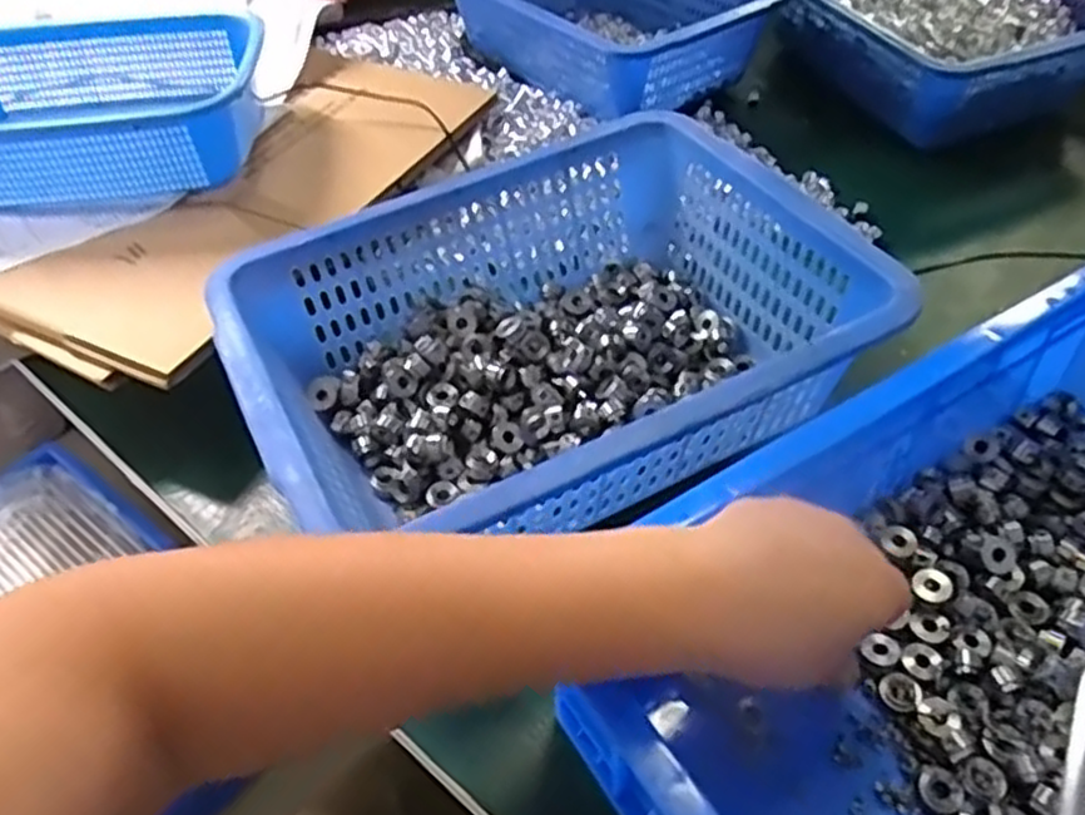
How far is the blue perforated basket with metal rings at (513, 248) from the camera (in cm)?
52.8
